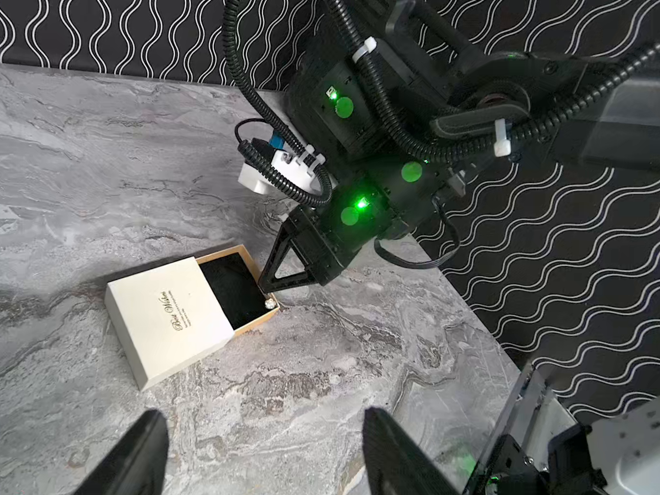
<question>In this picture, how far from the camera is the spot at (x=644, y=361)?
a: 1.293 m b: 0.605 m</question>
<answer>b</answer>
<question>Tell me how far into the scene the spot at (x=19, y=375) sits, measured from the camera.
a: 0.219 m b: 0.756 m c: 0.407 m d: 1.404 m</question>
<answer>a</answer>
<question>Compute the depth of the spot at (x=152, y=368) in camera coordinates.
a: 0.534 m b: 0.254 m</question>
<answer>b</answer>
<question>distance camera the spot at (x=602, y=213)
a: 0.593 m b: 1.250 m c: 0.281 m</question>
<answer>a</answer>
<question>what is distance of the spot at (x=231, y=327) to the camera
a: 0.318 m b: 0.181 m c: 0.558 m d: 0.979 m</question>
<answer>a</answer>
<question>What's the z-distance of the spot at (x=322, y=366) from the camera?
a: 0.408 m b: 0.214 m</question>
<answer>a</answer>
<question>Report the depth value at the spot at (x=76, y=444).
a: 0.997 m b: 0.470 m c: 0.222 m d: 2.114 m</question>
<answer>c</answer>
